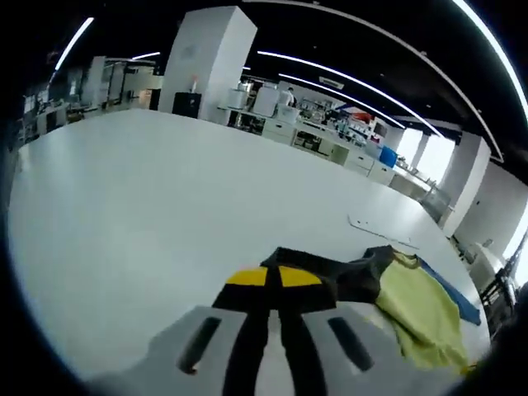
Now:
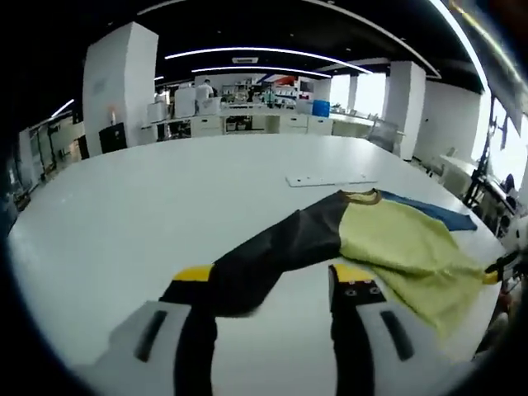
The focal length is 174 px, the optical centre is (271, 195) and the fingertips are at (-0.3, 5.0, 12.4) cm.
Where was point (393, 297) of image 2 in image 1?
[398, 352]
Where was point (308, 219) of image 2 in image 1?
[359, 262]
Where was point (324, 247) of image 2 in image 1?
[364, 290]
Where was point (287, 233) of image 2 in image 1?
[340, 268]
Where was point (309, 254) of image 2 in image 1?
[352, 293]
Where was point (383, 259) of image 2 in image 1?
[403, 318]
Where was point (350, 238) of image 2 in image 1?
[385, 291]
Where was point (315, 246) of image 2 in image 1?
[358, 287]
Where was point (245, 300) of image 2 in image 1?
[296, 314]
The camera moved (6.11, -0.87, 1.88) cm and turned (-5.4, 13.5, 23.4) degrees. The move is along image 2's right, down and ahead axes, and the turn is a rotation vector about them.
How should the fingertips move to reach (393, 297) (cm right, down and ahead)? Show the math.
In image 1: (398, 352)
Lens distortion: too large to triangulate
Depth by eye ≈ 16.7 cm
Right of the camera ≈ 17.1 cm
Down from the camera ≈ 14.3 cm
Offset = (right, down, depth) - fingertips = (17.1, 14.3, 16.7) - (-0.3, 5.0, 12.4) = (17.4, 9.3, 4.3) cm
If I closed now, would that point be between the fingertips? no
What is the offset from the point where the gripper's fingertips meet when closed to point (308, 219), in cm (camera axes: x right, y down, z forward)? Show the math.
In image 1: (359, 262)
Lens distortion: too large to triangulate
Depth by eye ≈ 31.5 cm
Right of the camera ≈ 7.0 cm
Down from the camera ≈ 4.6 cm
Offset = (right, down, depth) - fingertips = (7.0, 4.6, 31.5) - (-0.3, 5.0, 12.4) = (7.3, -0.4, 19.1) cm
If I closed now, would that point be between the fingertips? no
